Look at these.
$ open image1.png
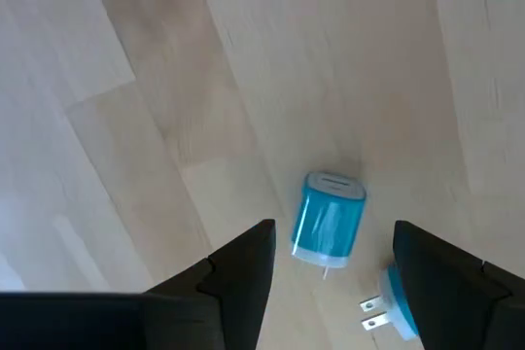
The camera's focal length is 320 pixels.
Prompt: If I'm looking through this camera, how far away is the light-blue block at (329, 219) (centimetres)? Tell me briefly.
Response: Around 14.1 cm.

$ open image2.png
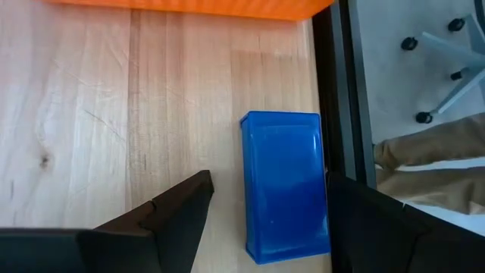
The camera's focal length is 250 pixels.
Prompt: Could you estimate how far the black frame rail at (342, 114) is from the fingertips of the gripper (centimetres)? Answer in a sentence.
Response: The gap is 5.5 cm.

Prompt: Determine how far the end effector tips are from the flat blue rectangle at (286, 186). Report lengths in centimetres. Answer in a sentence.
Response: It measures 1.2 cm.

